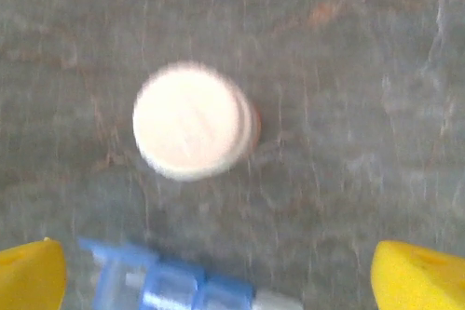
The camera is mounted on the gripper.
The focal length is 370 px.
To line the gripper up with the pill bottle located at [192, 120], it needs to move one centimetre to the left.
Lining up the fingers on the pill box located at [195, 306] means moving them one centimetre to the left and ten centimetres down.
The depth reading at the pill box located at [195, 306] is nineteen centimetres.
